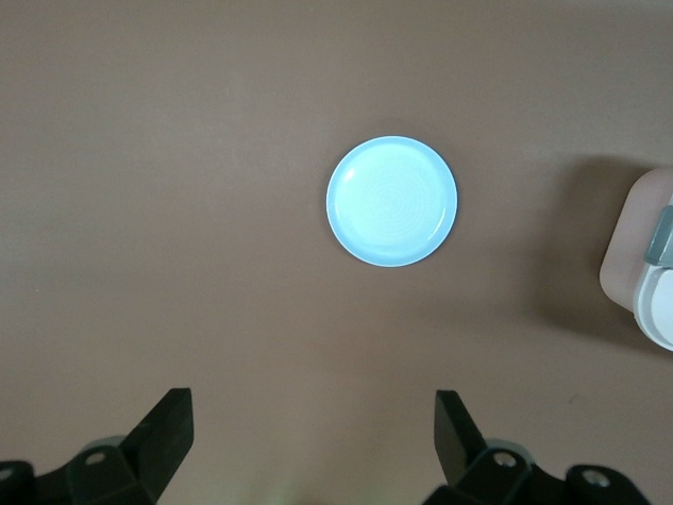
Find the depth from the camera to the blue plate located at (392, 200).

approximately 599 millimetres

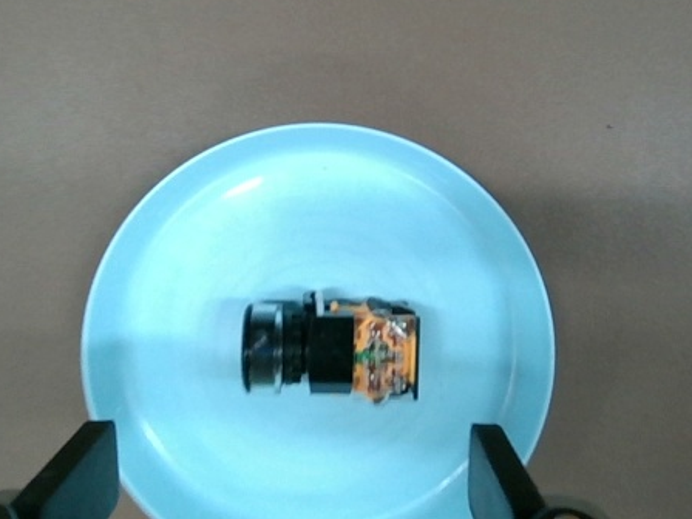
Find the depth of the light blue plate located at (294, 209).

approximately 238 millimetres

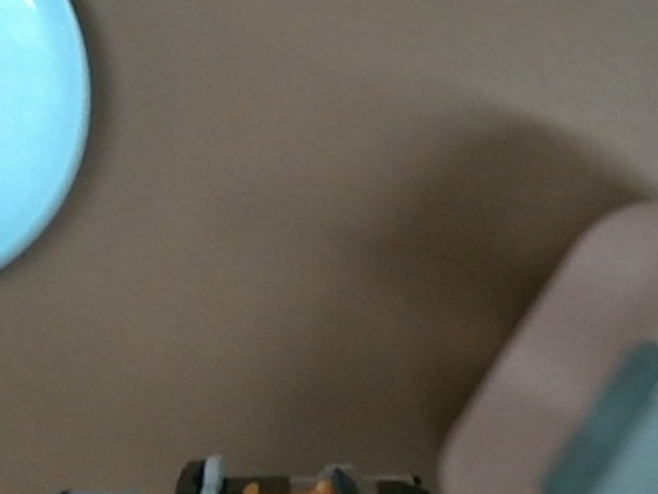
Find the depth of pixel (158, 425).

approximately 396 millimetres

